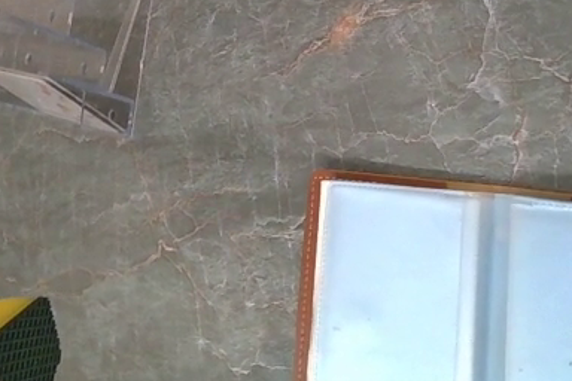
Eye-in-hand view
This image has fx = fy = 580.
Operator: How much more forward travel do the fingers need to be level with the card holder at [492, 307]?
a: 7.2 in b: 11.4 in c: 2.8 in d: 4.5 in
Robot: c
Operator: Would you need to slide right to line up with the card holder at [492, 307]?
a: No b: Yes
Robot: b
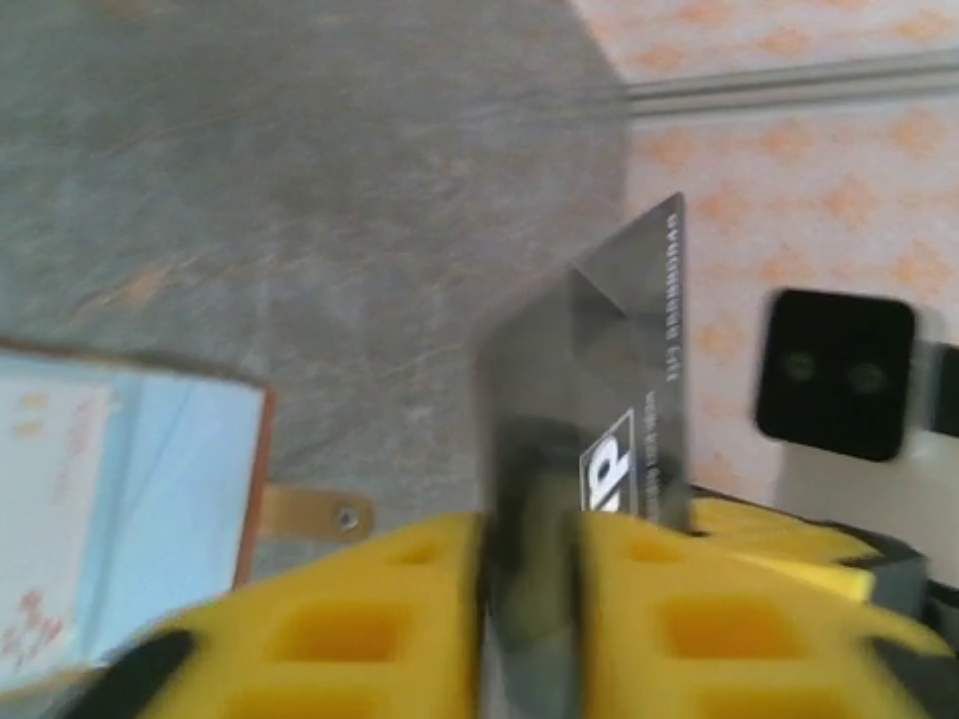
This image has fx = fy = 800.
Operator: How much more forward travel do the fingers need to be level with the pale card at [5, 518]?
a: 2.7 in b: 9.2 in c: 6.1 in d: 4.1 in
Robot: d
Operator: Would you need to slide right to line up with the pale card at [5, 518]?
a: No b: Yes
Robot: a
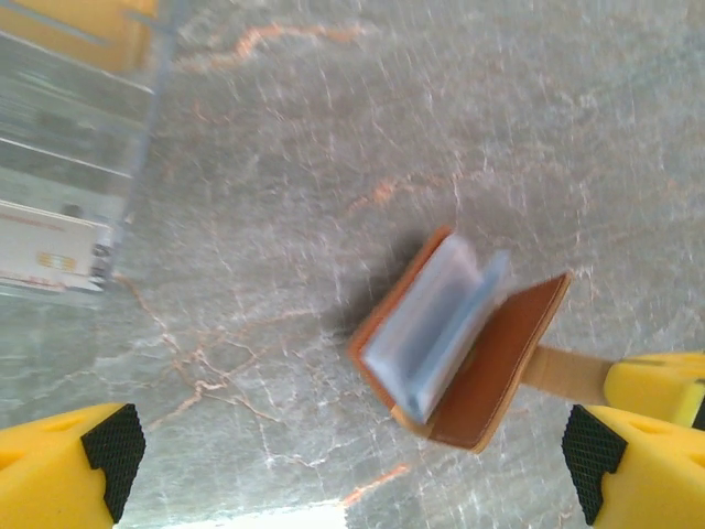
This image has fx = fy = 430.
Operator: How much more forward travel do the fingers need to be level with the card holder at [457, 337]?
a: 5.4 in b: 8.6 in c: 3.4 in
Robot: a
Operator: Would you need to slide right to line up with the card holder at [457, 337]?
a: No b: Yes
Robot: b
